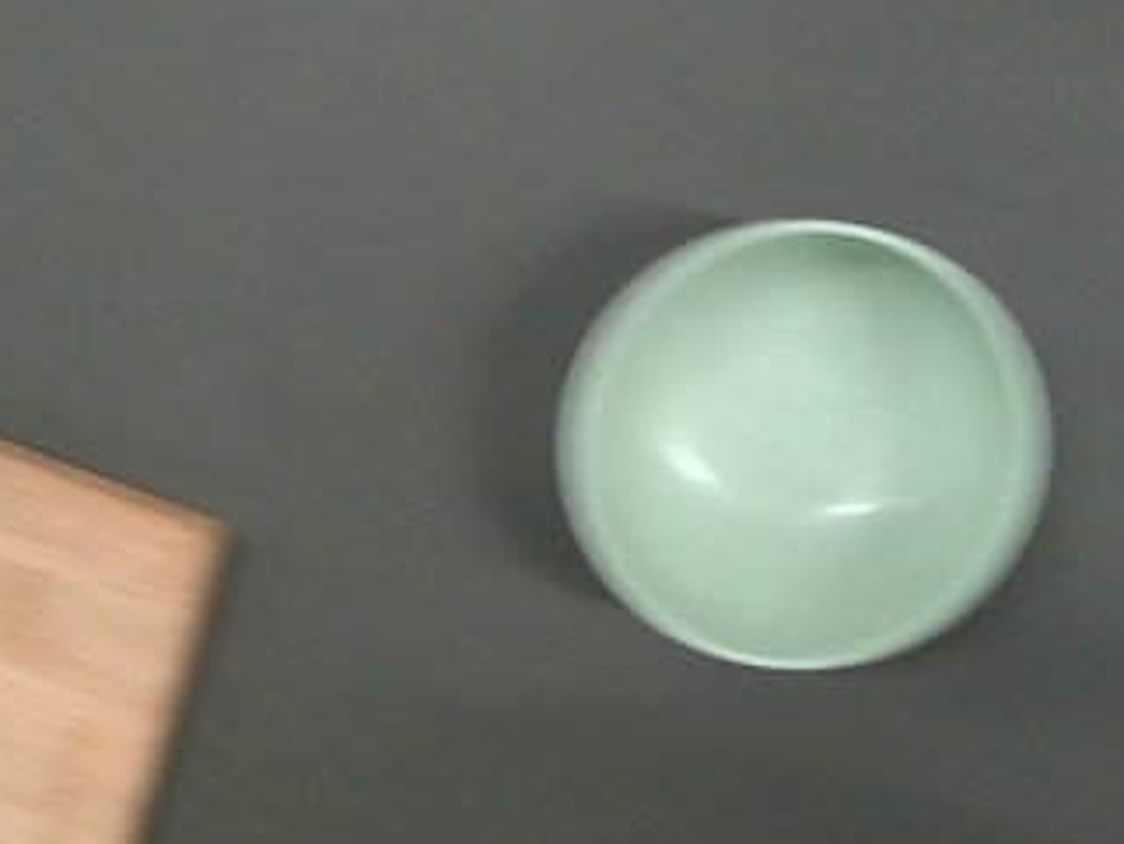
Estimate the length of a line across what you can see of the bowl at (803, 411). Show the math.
True size ~ 13.4 cm
Edge pixels: (803, 222), (803, 667)
Size in the image = 667 - 222 = 445 px
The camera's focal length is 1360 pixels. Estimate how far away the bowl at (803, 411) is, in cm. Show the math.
Depth = focal length * true size / size in the image = 1360 * 13.4 / 445 = 41.0 cm
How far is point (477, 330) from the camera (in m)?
0.450
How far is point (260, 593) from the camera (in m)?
0.482
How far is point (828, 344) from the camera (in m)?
0.430
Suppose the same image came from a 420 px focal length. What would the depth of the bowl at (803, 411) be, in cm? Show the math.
Depth = focal length * true size / size in the image = 420 * 13.4 / 445 = 12.6 cm
